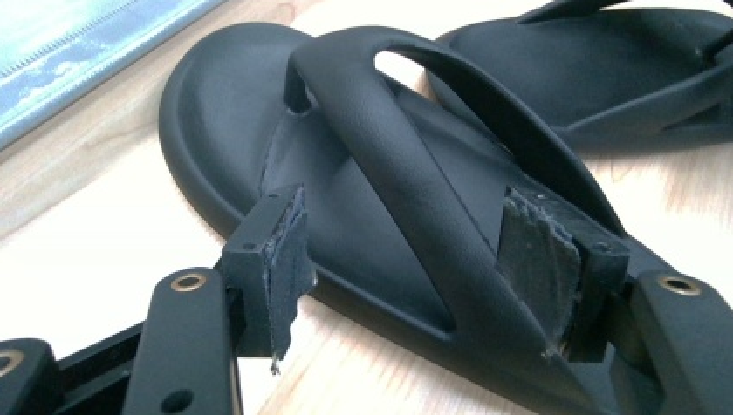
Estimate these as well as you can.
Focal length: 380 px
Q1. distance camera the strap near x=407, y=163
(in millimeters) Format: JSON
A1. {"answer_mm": 133}

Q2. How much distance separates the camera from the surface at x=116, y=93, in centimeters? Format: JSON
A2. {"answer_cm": 18.0}

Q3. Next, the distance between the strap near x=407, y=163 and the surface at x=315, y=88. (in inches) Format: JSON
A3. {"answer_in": 1.8}

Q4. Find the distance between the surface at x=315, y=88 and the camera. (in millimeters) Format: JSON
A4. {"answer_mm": 144}

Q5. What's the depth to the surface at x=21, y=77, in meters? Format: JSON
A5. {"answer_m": 0.167}

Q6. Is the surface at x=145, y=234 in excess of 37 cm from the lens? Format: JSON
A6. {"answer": false}

